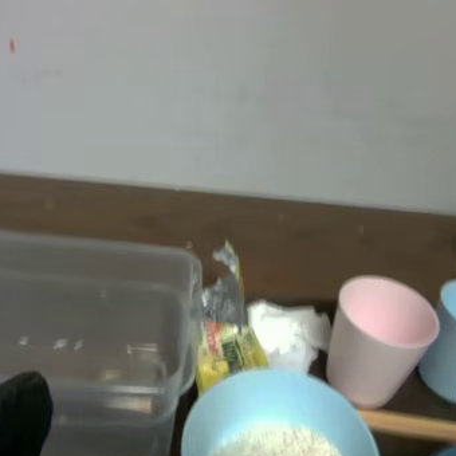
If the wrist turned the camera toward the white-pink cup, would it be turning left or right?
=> right
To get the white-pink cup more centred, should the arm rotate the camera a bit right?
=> yes
